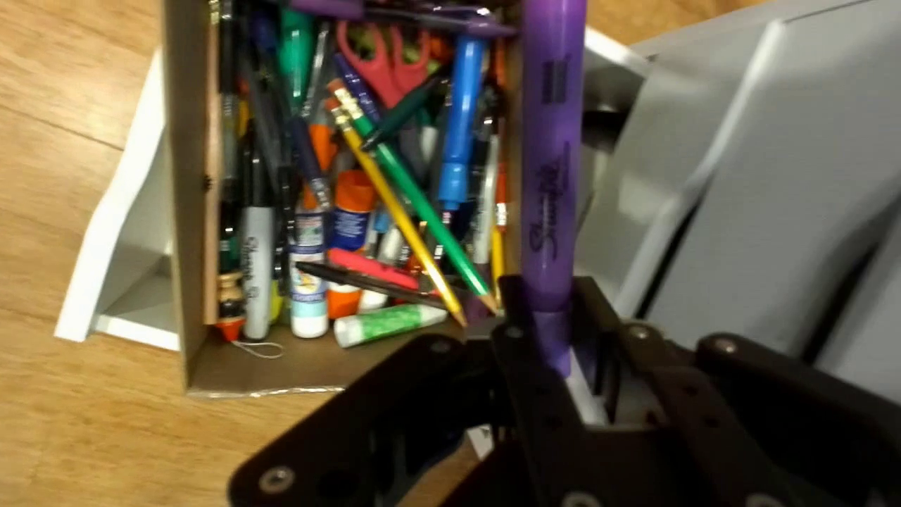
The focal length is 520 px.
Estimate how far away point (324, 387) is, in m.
0.292
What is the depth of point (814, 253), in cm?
20.9
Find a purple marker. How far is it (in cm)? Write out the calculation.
Location: (552, 155)
Edges: (522, 187), (577, 189)
Size in the image = √((577 - 522)² + (189 - 187)²) = 55 px
Actual size ≈ 1.6 cm
Distance = focal length · actual size / size in the image = 520 · 1.6 / 55 = 15.1 cm
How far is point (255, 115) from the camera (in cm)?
28.9
